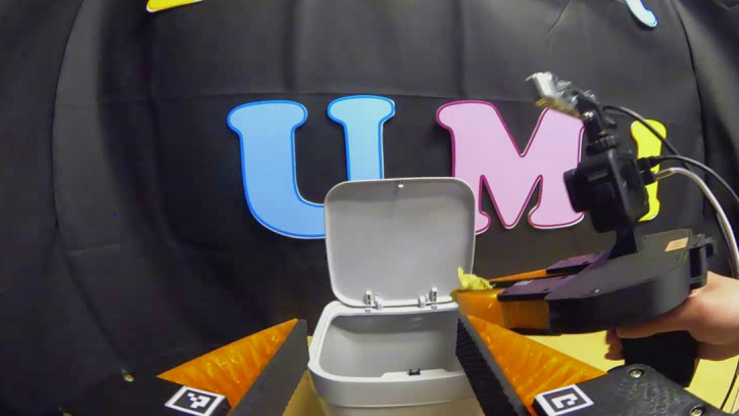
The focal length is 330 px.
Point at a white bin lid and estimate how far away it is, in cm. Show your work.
Location: (401, 220)
Opposite edges: (326, 245), (474, 241)
Size in the image = sqrt((474 - 326)^2 + (245 - 241)^2) = 148 px
True size: about 19.9 cm
Depth = focal length * true size / size in the image = 330 * 19.9 / 148 = 44.4 cm
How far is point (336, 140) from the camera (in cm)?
63.4
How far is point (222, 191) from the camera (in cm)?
63.4
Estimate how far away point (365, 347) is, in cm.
44.6
